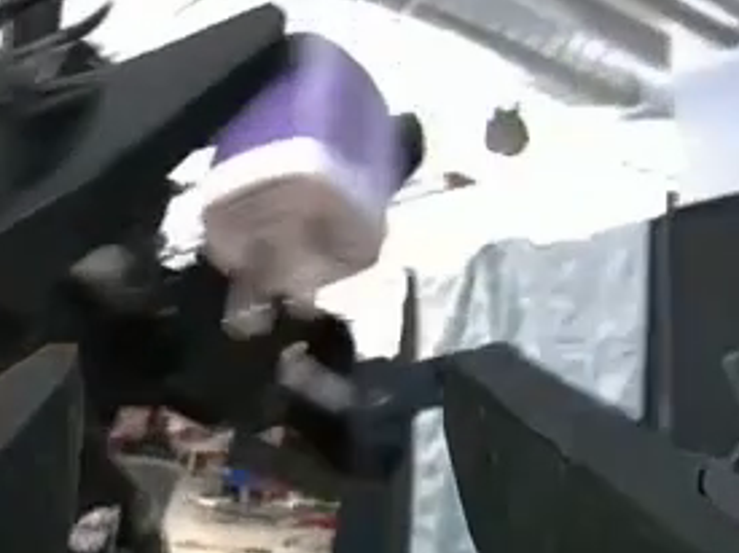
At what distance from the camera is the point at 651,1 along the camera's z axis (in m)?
3.32

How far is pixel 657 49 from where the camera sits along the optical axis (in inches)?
139.07

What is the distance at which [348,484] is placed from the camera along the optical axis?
0.789ft

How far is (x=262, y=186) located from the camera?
137 mm

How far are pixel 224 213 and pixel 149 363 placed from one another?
72mm

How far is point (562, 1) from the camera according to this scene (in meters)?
3.22

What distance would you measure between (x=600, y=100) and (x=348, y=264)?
3.78 metres

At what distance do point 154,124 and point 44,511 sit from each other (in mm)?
84

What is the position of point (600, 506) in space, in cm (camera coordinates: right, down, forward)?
(1.9, 1.9, 7.9)

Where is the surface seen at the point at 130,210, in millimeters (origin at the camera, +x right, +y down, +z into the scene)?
(-44, -12, 154)

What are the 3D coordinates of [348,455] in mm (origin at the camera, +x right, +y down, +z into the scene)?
(-7, 49, 245)

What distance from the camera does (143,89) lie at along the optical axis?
0.16 meters

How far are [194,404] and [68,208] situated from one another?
58 millimetres

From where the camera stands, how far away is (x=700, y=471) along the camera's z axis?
0.08 meters

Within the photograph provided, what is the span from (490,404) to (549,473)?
1.3 centimetres

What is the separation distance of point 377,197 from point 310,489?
4.74 inches

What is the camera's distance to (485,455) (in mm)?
99

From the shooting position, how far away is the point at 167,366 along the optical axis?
0.20 meters
